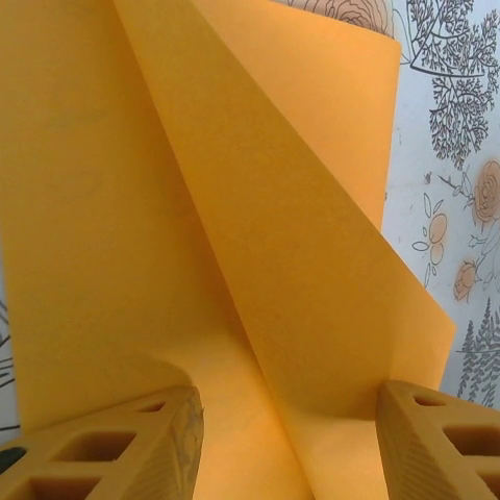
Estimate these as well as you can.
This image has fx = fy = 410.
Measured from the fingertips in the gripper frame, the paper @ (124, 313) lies 0.032 meters left, 0.027 meters up and 0.004 meters back.
